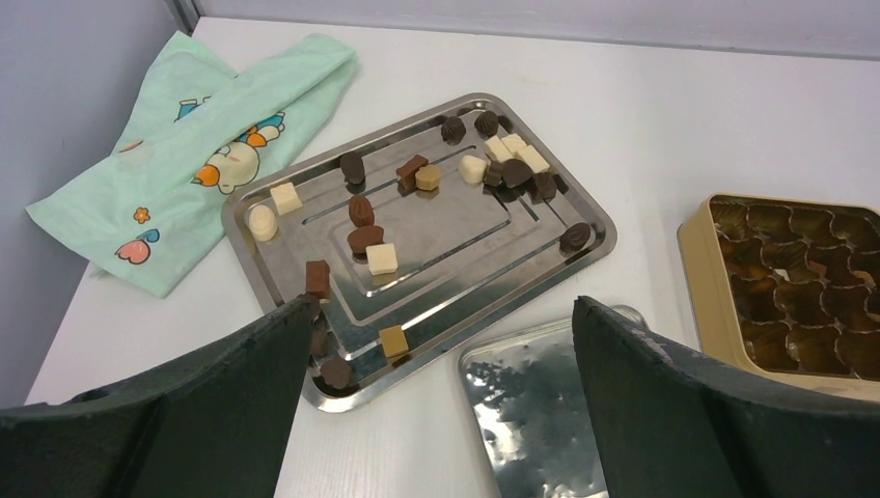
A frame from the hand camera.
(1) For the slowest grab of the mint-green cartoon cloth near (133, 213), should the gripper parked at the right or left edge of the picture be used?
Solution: right
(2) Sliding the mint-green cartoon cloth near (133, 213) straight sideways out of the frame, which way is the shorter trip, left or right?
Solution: left
